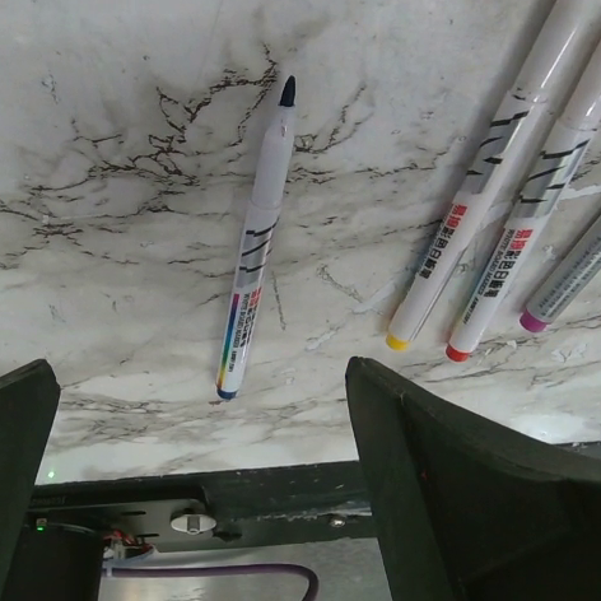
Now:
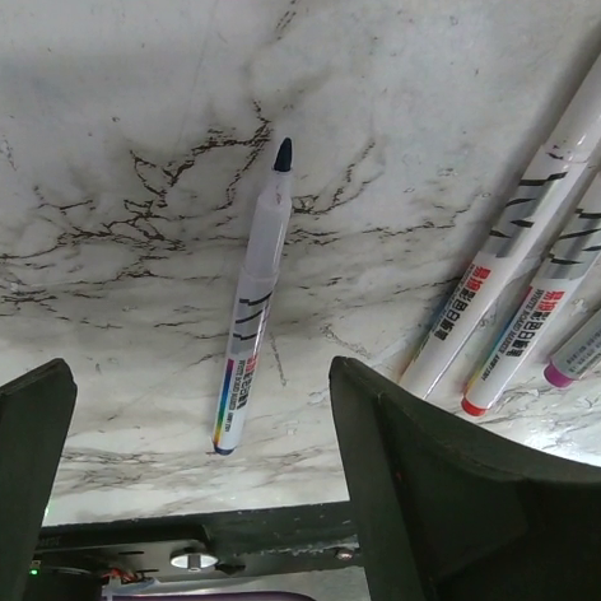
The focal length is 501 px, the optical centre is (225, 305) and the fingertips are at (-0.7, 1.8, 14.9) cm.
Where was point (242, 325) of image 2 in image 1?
[247, 257]
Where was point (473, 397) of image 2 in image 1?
[455, 342]
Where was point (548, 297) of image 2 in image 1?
[518, 235]
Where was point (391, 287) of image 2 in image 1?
[381, 228]
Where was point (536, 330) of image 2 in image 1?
[510, 269]
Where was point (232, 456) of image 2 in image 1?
[233, 405]
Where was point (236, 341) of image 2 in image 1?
[242, 274]
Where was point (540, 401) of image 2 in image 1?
[518, 353]
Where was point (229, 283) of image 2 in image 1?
[237, 220]
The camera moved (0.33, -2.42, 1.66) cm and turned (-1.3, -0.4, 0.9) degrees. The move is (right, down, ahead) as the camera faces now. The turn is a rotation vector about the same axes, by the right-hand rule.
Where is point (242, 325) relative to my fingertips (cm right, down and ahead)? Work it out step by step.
Same point in image 1: (247, 257)
Lens distortion: small
With the camera's turn undone = (247, 257) rotated by (1.3, 0.4, -0.9) degrees = (250, 245)
Disparity in y = 245 - 325 = -80 px
Pixels from centre = 245 - 305 = -60 px
Depth = (focal length · move down - pixels from centre · move ahead) / disparity = (501 · (-2.42) - (-60) · 1.66) / (-80) = (-1212.42 - (-99.6)) / (-80) = -1112.82 / (-80) = 13.9 cm
Right of the camera = (x - centre x) · depth / focal length = (242 - 225) · 13.9 / 501 = 0.5 cm
Down from the camera = (y - centre y) · depth / focal length = (325 - 305) · 13.9 / 501 = 0.6 cm
From the fingertips = (right, down, depth) - fingertips = (0.5, 0.6, 13.9) - (-0.7, 1.8, 14.9) = (1.2, -1.2, -1.0) cm
Is that point where the fingertips would close? maybe
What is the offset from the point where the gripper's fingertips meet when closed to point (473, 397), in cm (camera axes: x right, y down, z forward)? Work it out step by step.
Same point in image 1: (455, 342)
Lens distortion: small
With the camera's turn undone = (455, 342) rotated by (1.3, 0.4, -0.9) degrees = (459, 327)
Disparity in y = 327 - 397 = -70 px
Pixels from centre = 327 - 305 = 22 px
Depth = (focal length · move down - pixels from centre · move ahead) / disparity = (501 · (-2.42) - 22 · 1.66) / (-70) = (-1212.42 - 36.52) / (-70) = -1248.94 / (-70) = 17.8 cm
Right of the camera = (x - centre x) · depth / focal length = (473 - 225) · 17.8 / 501 = 8.8 cm
Down from the camera = (y - centre y) · depth / focal length = (397 - 305) · 17.8 / 501 = 3.3 cm
From the fingertips = (right, down, depth) - fingertips = (8.8, 3.3, 17.8) - (-0.7, 1.8, 14.9) = (9.5, 1.5, 2.9) cm
Is that point where the fingertips would close? no
